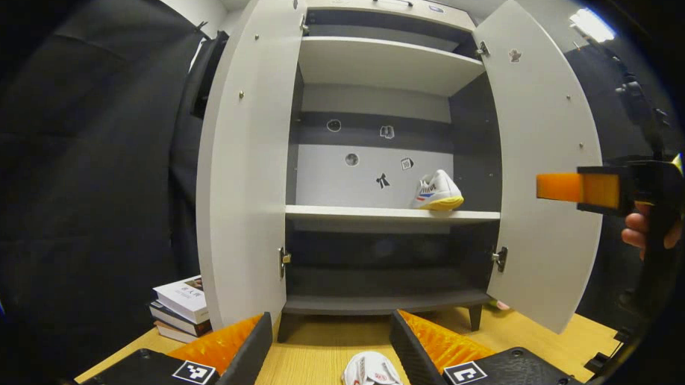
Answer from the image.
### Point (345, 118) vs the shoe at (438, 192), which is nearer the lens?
The shoe at (438, 192)

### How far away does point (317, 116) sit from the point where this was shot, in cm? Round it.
69 centimeters

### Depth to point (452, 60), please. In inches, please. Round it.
19 inches

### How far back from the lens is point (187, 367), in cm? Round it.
5 centimeters

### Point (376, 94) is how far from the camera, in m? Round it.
0.70 meters

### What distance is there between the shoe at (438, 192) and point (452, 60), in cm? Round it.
41 centimeters

